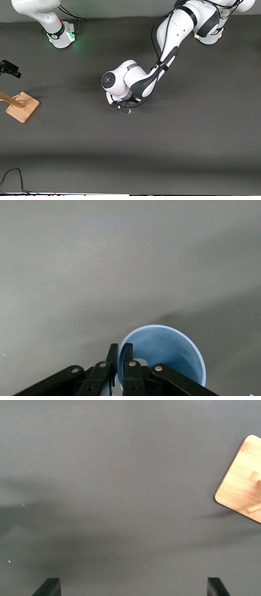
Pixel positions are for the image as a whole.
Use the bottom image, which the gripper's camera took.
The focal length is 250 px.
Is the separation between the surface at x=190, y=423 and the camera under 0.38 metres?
no
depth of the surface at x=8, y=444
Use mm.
596 millimetres
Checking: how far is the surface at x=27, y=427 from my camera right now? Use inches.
22.9 inches
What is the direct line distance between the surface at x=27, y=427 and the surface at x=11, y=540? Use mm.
281 millimetres
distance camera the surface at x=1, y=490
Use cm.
62.0 centimetres
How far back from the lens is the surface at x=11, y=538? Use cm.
64.0 centimetres
